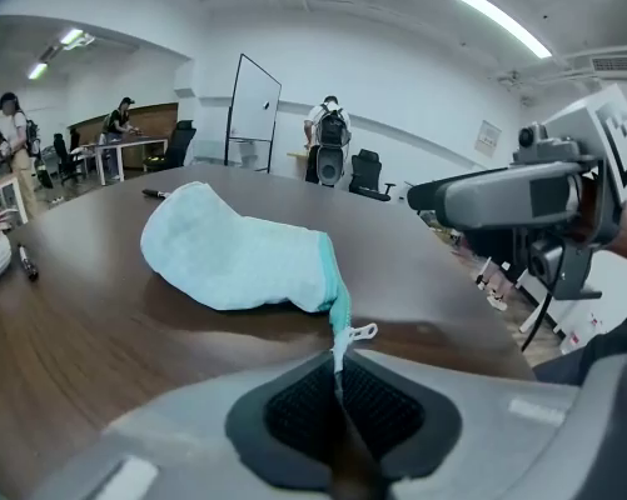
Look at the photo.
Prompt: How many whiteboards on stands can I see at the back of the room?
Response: There is one whiteboard on a stand.

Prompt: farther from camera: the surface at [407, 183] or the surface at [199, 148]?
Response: The surface at [407, 183].

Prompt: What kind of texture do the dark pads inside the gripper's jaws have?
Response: The dark pads have a fine, grid-like ridged texture.

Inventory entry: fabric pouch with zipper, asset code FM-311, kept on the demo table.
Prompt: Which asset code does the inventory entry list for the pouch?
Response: FM-311

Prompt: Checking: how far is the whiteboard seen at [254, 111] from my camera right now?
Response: Approximately 1.97 metres.

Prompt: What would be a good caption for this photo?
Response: A robot gripper holds the zipper pull of a pale blue fabric pouch on a table in a busy workspace.

